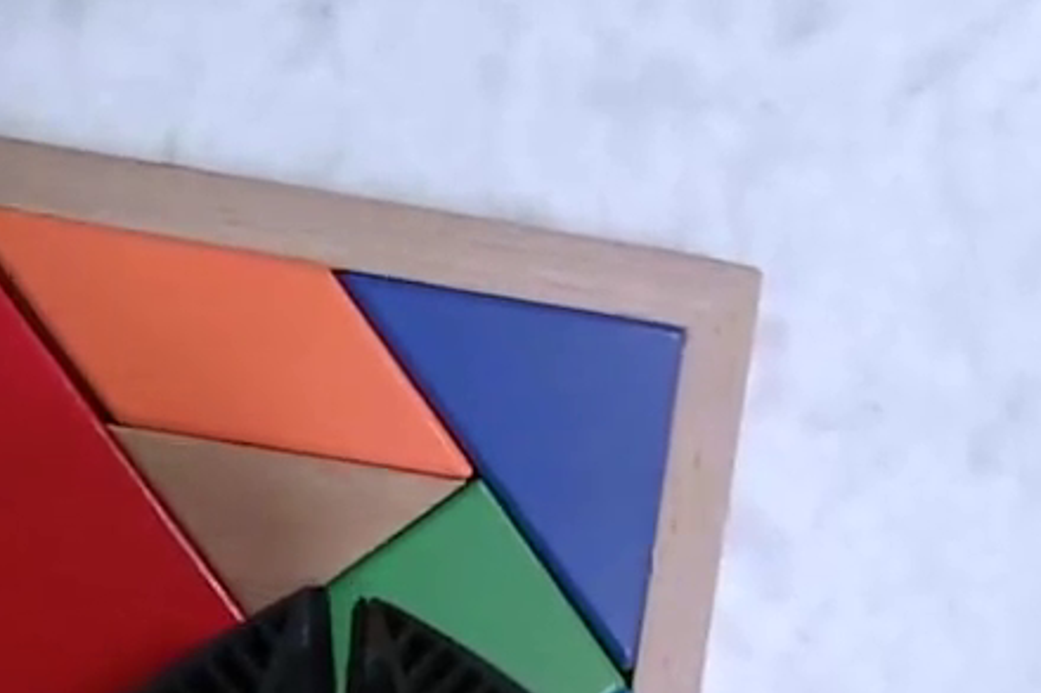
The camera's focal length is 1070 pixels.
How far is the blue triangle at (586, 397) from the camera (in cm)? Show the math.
Real size: about 3.3 cm
Edge pixels: (479, 477), (679, 330)
Size in pixels = sqrt((679 - 479)^2 + (477 - 330)^2) = 248 px
Distance = focal length * real size / size in pixels = 1070 * 3.3 / 248 = 14.2 cm
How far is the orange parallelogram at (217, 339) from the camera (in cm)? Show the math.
Real size: about 2.5 cm
Edge pixels: (201, 436), (233, 252)
Size in pixels = sqrt((233 - 201)^2 + (436 - 252)^2) = 187 px
Distance = focal length * real size / size in pixels = 1070 * 2.5 / 187 = 14.3 cm
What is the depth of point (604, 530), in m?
0.144
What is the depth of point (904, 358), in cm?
15.2
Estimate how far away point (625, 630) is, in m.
0.144
